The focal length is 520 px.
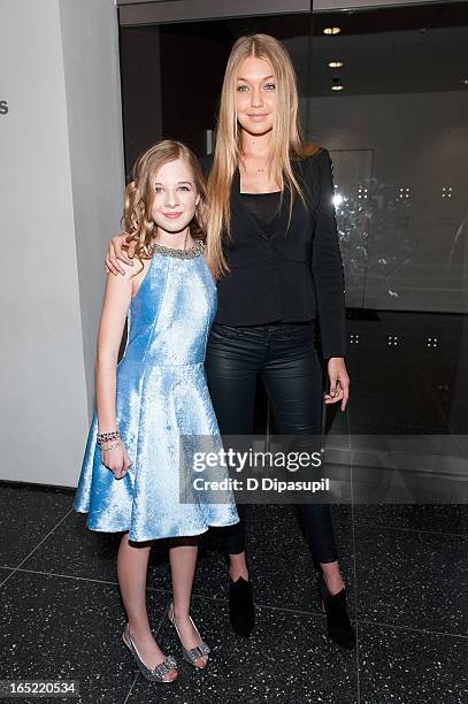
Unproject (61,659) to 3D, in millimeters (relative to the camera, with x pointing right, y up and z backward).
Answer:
(-550, -981, -1661)

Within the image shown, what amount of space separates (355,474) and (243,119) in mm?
2018

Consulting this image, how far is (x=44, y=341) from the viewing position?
2455mm

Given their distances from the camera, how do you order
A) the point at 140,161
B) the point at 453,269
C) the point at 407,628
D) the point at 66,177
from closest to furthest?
the point at 140,161, the point at 407,628, the point at 66,177, the point at 453,269

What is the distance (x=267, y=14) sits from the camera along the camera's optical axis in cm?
231

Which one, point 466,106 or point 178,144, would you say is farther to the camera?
point 466,106

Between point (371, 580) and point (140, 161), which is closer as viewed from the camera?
point (140, 161)

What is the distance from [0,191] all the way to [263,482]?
1.92 metres

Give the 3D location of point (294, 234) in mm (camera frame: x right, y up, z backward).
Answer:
(183, 353, -1561)

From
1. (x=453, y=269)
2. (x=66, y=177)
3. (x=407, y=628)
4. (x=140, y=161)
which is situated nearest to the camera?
(x=140, y=161)

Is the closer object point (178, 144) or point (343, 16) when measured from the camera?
point (178, 144)

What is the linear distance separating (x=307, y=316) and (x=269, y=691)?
3.72ft

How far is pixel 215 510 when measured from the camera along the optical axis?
1.53 meters

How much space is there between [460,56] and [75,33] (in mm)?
1715

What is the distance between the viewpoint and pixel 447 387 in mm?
2982

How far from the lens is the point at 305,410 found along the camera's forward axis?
1709 mm

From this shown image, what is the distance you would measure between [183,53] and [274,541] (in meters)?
2.26

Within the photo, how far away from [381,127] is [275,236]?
1.42m

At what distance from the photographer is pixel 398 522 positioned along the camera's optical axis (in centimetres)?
242

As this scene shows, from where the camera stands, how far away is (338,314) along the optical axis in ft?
5.53

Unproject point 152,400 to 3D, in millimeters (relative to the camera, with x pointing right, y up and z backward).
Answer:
(-223, -133, -1419)

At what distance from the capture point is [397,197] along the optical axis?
265 centimetres

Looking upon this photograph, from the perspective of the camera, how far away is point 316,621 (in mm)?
1837
